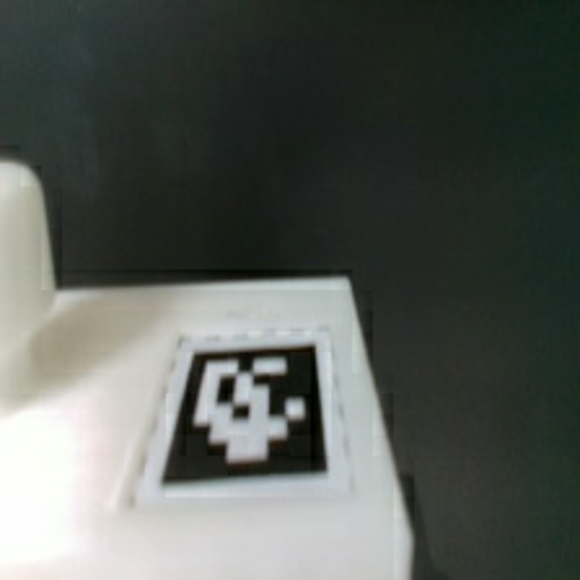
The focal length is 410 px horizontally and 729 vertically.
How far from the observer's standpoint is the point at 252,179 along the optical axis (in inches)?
4.99

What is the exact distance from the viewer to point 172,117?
0.404 feet

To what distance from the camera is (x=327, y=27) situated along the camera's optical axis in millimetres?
119

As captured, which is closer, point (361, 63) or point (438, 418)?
point (361, 63)

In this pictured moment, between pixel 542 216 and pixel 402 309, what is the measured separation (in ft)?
0.15

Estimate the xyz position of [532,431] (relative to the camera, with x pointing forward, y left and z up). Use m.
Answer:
(0.143, -0.083, -0.028)

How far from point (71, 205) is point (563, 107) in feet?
0.50

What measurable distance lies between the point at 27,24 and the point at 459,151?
5.10 inches

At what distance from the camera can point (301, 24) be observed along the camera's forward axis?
119 mm

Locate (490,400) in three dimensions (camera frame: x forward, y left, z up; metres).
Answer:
(0.140, -0.067, -0.022)

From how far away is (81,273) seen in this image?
131 mm

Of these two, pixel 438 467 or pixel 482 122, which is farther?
pixel 438 467

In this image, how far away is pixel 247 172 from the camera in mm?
126

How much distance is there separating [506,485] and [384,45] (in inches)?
3.82

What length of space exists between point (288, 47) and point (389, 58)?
0.098 ft

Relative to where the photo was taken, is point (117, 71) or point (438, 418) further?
point (438, 418)

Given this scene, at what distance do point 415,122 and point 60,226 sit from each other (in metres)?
0.11

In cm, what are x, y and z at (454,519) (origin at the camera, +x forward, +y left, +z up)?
(14.8, -5.8, -4.8)

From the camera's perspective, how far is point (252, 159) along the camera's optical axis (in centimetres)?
12.5

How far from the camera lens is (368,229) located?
0.426ft

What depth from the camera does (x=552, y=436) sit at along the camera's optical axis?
143 millimetres
